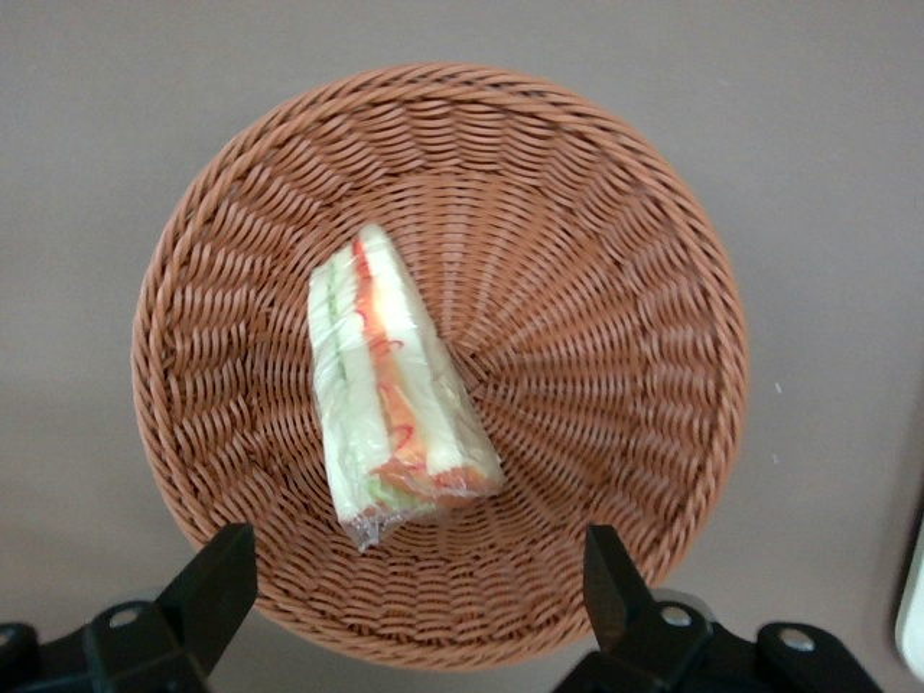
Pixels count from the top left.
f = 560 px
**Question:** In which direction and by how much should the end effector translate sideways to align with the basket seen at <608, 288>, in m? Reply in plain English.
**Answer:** The TCP must translate sideways to align with the basket seen at <608, 288>, by 0.089 meters right.

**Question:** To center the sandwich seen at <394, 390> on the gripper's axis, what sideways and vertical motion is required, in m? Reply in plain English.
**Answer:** To line the gripper up with the sandwich seen at <394, 390> in its own frame, it should move 0.014 meters left and 0.031 meters up.

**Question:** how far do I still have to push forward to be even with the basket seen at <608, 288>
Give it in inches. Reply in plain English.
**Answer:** The axial distance from the jaws to the basket seen at <608, 288> is 5.7 inches.

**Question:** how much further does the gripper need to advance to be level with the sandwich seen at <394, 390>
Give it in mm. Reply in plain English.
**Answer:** Along where the gripper points, the separation between its tips and the sandwich seen at <394, 390> is 49 millimeters.

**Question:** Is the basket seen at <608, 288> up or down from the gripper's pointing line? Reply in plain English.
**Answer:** In the gripper frame, pointing straight at the basket seen at <608, 288> requires the gripper to move up.

